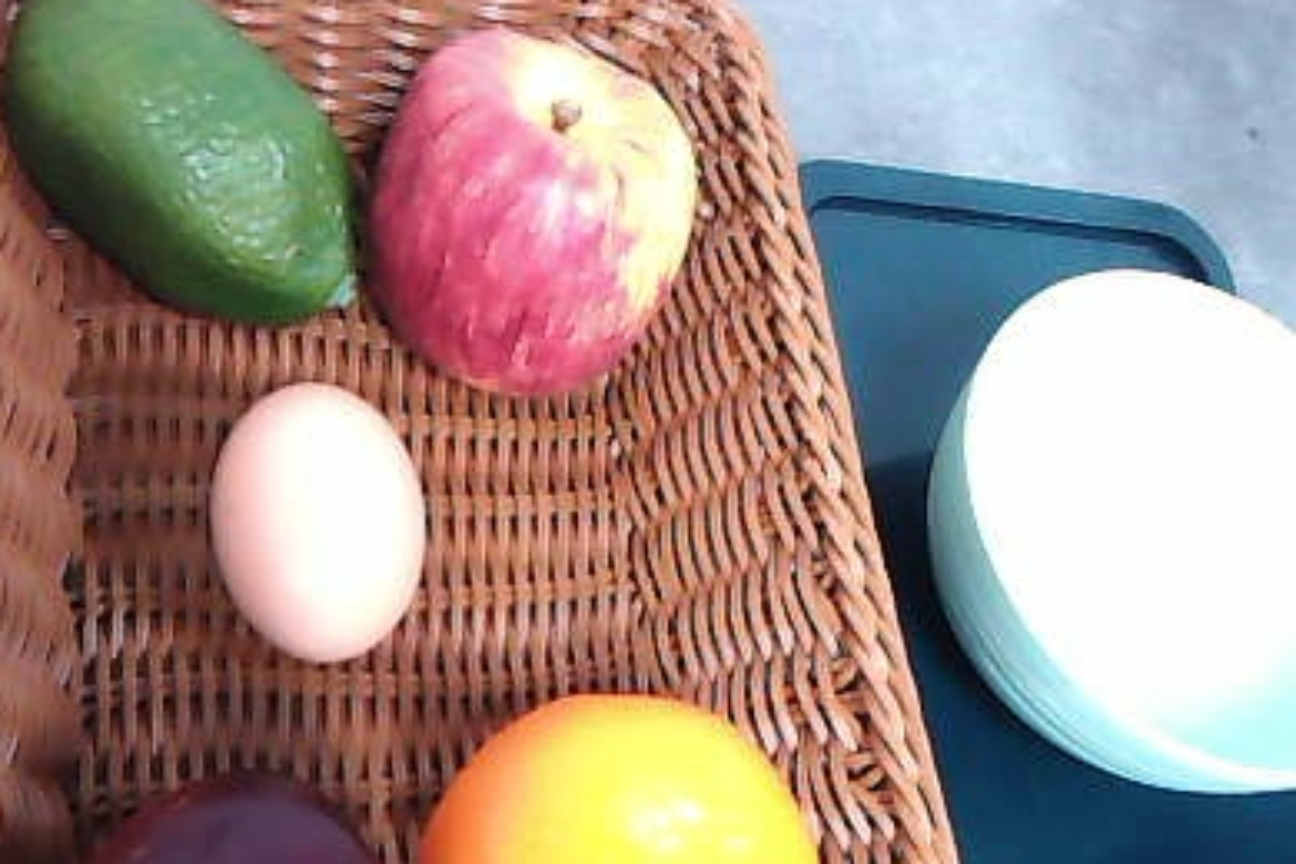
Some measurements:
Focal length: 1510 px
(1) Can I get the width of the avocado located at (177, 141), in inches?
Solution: 2.2 inches.
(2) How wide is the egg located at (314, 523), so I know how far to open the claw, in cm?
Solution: 4.3 centimetres.
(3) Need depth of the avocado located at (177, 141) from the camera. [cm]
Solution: 30.6 centimetres.
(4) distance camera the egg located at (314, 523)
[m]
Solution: 0.299 metres.
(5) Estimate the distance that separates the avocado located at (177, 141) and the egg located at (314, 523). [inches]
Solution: 3.3 inches.
